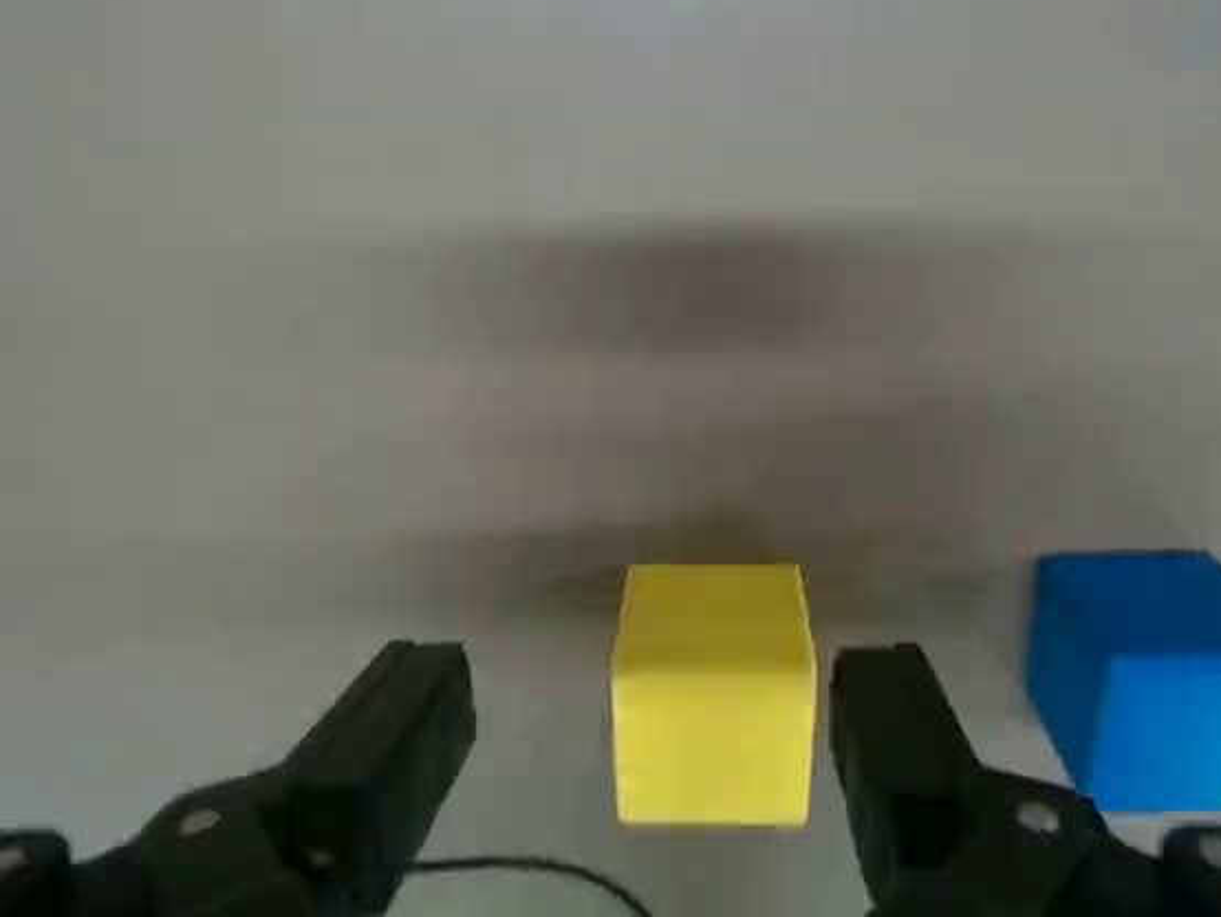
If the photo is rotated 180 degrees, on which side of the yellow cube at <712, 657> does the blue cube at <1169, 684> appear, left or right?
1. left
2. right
1
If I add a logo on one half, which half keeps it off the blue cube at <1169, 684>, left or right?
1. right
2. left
2
